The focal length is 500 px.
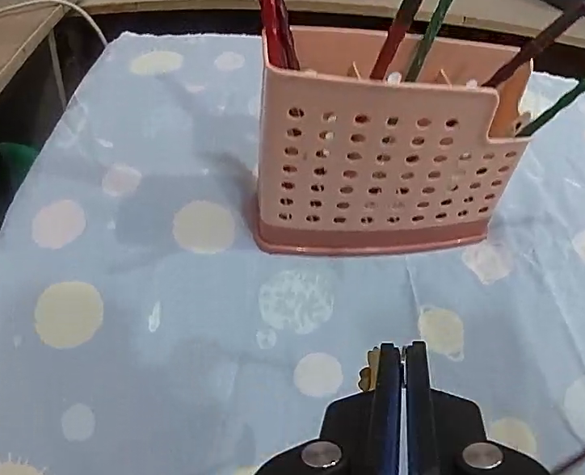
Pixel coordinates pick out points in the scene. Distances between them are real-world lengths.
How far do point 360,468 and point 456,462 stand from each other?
0.016 m

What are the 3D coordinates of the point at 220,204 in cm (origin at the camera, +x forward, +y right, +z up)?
(38.5, -5.6, 2.5)

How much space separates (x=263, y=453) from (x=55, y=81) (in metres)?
0.656

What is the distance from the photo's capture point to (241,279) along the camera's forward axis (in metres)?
0.342

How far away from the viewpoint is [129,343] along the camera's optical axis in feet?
1.003

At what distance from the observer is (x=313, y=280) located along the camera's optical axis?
1.130 feet

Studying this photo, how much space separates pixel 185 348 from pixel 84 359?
0.226ft

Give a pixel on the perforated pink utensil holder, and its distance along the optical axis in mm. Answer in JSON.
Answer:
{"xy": [378, 164], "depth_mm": 303}

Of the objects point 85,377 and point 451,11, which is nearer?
point 85,377

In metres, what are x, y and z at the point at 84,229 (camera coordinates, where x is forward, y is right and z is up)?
(0.360, -0.162, 0.005)

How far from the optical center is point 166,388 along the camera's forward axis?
0.943ft

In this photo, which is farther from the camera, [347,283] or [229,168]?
[229,168]

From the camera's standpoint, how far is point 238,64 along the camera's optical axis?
0.529m

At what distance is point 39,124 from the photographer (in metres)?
0.729

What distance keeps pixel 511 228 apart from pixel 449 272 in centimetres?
8.0

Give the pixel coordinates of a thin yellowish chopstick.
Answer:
[374,366]

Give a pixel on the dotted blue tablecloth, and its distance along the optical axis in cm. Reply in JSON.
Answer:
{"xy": [144, 317], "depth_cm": 31.8}

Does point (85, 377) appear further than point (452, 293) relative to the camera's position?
No

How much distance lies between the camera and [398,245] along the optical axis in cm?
36.4

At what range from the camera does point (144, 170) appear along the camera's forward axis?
404mm
